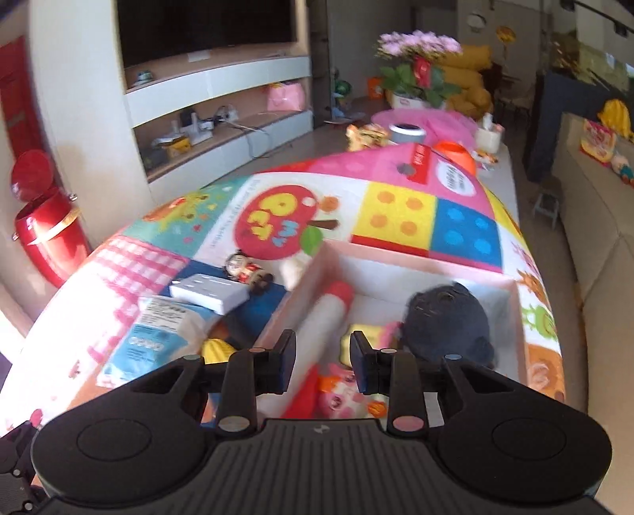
Operator: Which would the camera see as farther away: point [157, 292] or the box at pixel [416, 266]?
Robot: I think point [157, 292].
Operator: Which one is closer up, point [292, 95] or point [554, 166]?
Robot: Point [554, 166] is the nearer one.
Operator: Range to point [207, 119] in cm?
Robot: Estimated at 188.0 cm.
